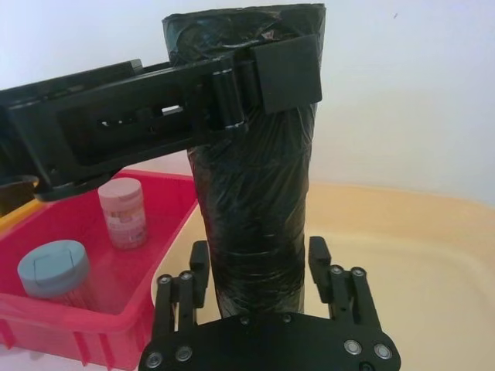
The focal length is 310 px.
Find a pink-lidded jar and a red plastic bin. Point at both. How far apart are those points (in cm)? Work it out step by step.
Pink-lidded jar: pixel (121, 196), depth ≈ 35.1 cm
Red plastic bin: pixel (109, 336), depth ≈ 22.9 cm
Offset across the image ≈ 11.1 cm
Depth offset = 35.1 - 22.9 = 12.2 cm
Straight-line distance = √(offset across the image² + depth offset²) = √(11.1² + 12.2²) = 16.5 cm
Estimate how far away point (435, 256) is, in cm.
39.4
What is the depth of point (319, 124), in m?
0.429
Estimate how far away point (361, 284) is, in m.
0.143
